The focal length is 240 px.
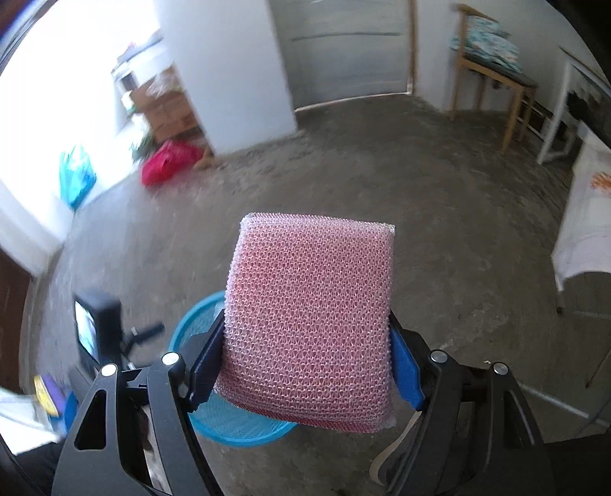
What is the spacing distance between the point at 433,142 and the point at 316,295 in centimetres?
99.2

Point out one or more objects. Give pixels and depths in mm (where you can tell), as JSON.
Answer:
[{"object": "concrete floor", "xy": [438, 228], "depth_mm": 580}, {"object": "pink mesh sponge", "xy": [309, 316]}]

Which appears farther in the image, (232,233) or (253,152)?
(253,152)

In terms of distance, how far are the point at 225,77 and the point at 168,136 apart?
59.2 cm

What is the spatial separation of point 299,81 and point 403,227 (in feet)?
3.116

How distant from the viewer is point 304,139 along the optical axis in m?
0.908

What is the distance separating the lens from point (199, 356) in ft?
0.260

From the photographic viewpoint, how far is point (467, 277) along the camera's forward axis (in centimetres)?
49.0

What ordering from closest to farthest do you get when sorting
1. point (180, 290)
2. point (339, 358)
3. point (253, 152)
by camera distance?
1. point (339, 358)
2. point (180, 290)
3. point (253, 152)

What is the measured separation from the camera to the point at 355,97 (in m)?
1.133

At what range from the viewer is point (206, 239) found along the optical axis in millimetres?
716

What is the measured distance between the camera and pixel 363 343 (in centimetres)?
9.2

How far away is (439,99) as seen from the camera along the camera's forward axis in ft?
3.104

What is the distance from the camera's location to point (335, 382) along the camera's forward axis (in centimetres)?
8.7

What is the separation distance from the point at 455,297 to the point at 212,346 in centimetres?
56.2

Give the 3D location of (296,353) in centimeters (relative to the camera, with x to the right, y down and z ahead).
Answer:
(-0.3, 4.3, 9.3)

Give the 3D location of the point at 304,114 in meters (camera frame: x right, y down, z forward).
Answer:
(0.006, -0.689, 1.039)

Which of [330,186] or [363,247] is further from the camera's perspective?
[330,186]
